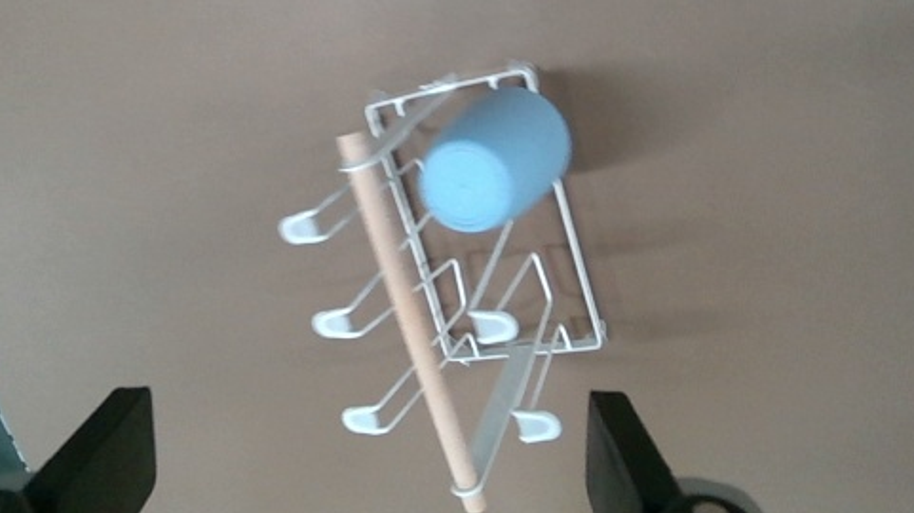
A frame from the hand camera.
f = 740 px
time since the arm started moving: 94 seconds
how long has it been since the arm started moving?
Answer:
it's been 94 seconds since the arm started moving.
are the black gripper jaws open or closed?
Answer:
open, spread wide apart
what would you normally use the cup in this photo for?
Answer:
it's normally used for holding drinks.
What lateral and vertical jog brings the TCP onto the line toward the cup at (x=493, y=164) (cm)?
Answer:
right by 5.1, then up by 3.8
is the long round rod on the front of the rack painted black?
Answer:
no, the rod is a pale, light wood colour, not black.
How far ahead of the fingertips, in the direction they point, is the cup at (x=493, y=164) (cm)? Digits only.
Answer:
23.2
